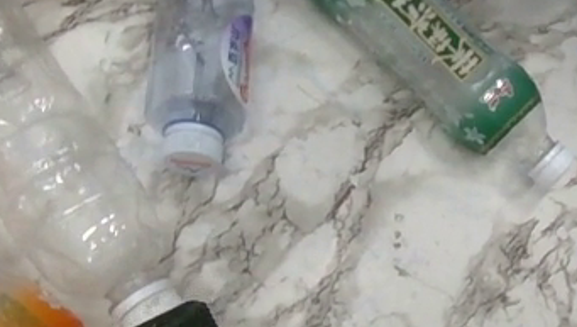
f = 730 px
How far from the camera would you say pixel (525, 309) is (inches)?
18.0 inches
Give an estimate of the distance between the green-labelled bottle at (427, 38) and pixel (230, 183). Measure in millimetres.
152 millimetres
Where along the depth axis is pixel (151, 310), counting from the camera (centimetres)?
37.4 centimetres
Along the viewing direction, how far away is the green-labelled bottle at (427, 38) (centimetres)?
46.7 centimetres
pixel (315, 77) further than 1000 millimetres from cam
no
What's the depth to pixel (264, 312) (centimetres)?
42.8 centimetres
